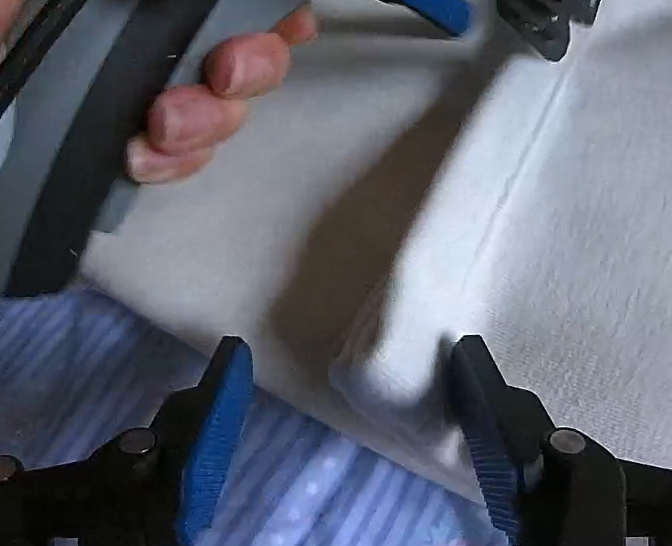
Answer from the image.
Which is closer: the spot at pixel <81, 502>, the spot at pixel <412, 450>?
the spot at pixel <81, 502>
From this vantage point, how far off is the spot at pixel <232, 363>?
10.7 centimetres
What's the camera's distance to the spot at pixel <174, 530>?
6.7 centimetres
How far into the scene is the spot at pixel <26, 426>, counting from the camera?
14.5 centimetres
